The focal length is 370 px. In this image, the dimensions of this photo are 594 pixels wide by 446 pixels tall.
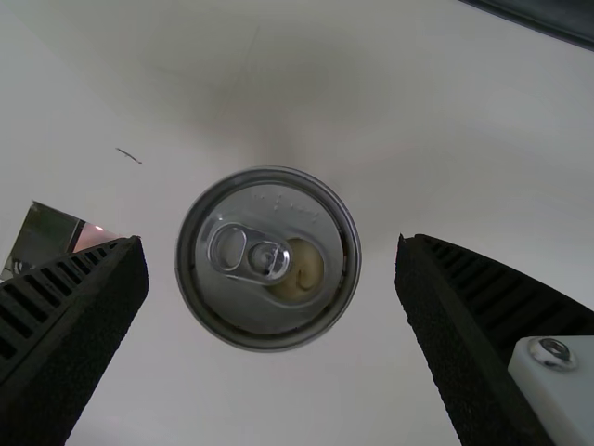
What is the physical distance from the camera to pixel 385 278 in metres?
0.26

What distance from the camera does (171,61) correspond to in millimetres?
264

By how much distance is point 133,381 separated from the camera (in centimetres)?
25.7

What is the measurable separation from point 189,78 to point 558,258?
0.30 meters

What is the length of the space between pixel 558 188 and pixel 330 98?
17.8cm

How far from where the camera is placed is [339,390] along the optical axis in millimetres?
257

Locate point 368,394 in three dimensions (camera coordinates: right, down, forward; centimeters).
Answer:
(5.0, 12.2, 25.7)

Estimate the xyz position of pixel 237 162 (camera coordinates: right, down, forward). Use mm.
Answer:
(-44, -43, 262)

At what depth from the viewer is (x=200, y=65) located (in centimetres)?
26.4

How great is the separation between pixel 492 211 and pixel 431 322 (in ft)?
0.68

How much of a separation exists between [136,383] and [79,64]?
9.22 inches

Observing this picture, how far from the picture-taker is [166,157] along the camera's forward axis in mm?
262

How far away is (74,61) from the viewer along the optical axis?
0.26 metres

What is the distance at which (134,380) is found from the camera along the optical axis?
257 mm

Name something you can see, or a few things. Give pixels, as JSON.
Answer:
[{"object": "purple can", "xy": [269, 260]}]
